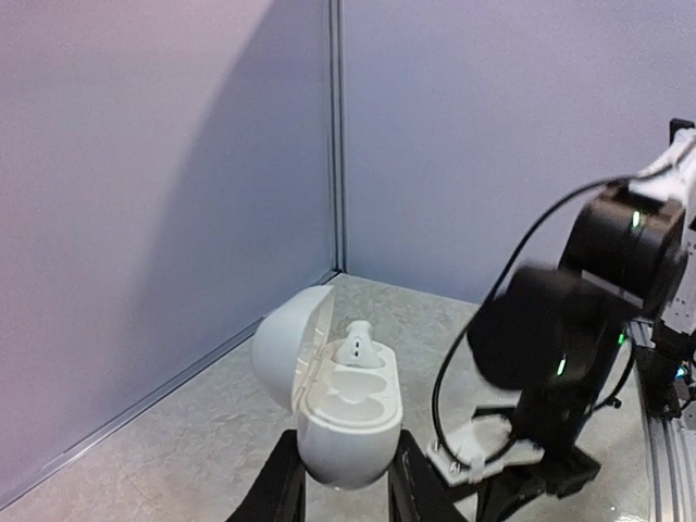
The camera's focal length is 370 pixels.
### the depth at the free socket @ (364, 405)? Answer in cm. Digits only.
7.5

### Work out how far the spot at pixel (95, 133) is from the camera's viewpoint. Answer in cm. Digits only.
39.2

### From this vantage point, how far off is the open white clamshell charging case @ (337, 435)? Answer in cm. Digits only.
6.9

### Order the spot at pixel (433, 313) and the spot at pixel (527, 285) by distance to the camera: which is closest?
spot at pixel (527, 285)

### Measure the spot at pixel (95, 133) to the open white clamshell charging case @ (337, 435), straight line. Answer in cm. Digits only.
50.1

### How far into the scene is the spot at pixel (358, 355), counting from the camera? Answer in cm. Digits only.
8.7

### If I'm looking through this camera, how far away is the spot at pixel (124, 200)? Answer in cm. Digits only.
45.4

### Given 35 cm, is the spot at pixel (409, 145) nearer the camera than that? (Y/N)
N

